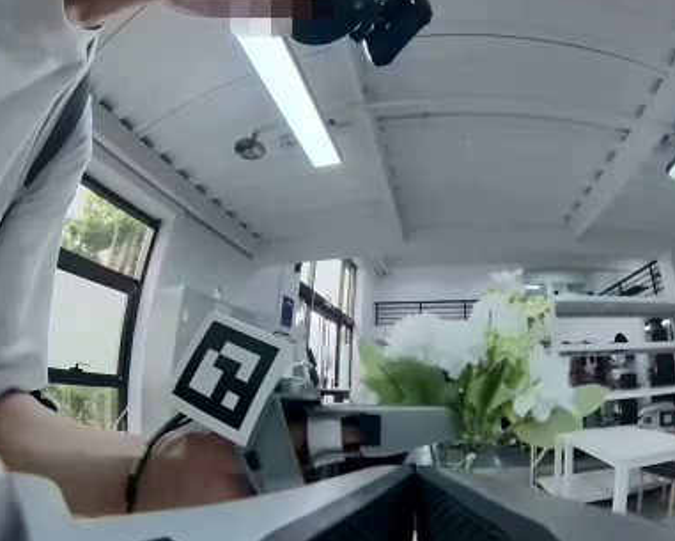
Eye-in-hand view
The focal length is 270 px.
### Which has more distance from the camera: the spot at [243, 142] or the spot at [252, 288]?
It would be the spot at [252, 288].

### I'm checking: the spot at [463, 158] further than 2.7ft from the camera? (Y/N)
Y

### What's the depth of the spot at [514, 183] in this frame?
Roughly 6.9ft.

### Next, the distance between the spot at [243, 142] and the spot at [514, 183].
That's roughly 7.2ft.

### Find the distance between the spot at [635, 210] and the camera.
It's 5.8ft away.

### Could you estimate how far the spot at [502, 176] is from the camera?
6.8ft, roughly.

